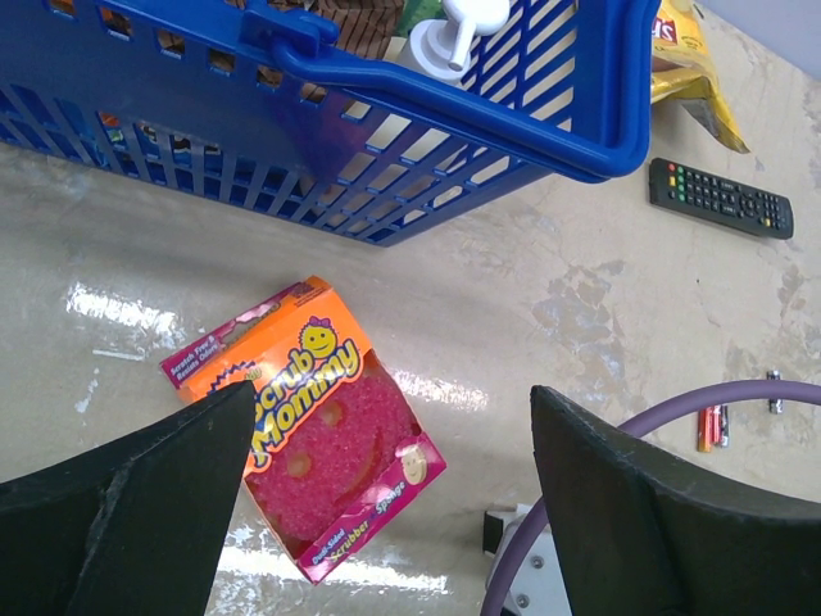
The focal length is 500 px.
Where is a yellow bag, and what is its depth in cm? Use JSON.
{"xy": [685, 76], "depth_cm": 40.8}
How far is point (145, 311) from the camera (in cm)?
29.7
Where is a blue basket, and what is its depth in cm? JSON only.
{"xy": [177, 95], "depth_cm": 19.8}
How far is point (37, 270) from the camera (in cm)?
28.0
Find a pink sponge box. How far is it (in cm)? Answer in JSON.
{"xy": [340, 456], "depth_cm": 28.8}
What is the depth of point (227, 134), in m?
0.22
